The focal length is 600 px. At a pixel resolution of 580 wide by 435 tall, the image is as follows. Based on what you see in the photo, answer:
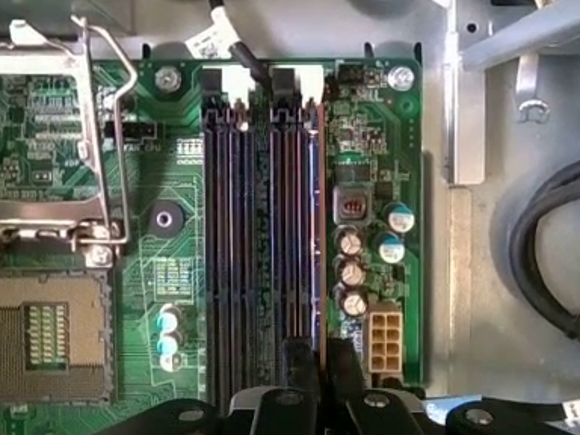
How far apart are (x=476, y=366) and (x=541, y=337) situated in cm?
2.4

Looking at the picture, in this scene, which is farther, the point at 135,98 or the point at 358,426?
the point at 135,98

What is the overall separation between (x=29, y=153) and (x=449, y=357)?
15.2 cm

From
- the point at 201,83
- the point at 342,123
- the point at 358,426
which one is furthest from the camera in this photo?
the point at 342,123

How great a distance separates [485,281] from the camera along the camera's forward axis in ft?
0.672

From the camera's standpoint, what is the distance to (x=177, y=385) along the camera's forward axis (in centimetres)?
19.3

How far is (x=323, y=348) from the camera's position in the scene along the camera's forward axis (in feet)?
0.556

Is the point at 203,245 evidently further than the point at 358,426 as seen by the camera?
Yes

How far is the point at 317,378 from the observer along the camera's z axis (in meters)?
0.145

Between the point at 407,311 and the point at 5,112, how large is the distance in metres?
0.140

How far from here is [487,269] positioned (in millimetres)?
204

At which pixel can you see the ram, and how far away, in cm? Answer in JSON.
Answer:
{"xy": [299, 257], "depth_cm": 18.2}

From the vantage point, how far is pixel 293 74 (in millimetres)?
164

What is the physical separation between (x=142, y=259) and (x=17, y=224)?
1.53 inches

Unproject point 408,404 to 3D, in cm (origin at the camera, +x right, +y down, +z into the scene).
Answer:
(2.4, 3.8, 12.4)

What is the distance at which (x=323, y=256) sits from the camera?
0.176m

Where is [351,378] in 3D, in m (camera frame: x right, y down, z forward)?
(0.014, 0.036, 0.138)

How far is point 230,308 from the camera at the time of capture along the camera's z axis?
0.607 feet

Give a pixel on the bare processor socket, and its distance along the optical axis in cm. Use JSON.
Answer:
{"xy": [44, 331], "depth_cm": 18.8}
